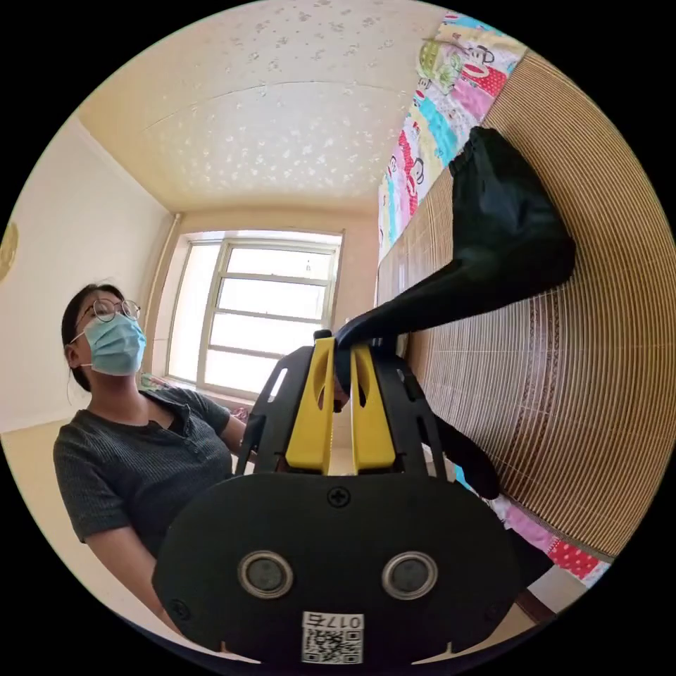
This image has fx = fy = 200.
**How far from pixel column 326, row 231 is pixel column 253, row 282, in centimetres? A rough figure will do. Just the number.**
100

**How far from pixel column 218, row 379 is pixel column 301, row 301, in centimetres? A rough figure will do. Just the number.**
132

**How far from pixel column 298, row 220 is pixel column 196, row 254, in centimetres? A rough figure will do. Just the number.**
151

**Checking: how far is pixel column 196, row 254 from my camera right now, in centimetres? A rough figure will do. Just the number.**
207

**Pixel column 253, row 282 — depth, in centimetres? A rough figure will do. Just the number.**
208

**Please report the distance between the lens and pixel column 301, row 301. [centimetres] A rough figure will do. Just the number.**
208

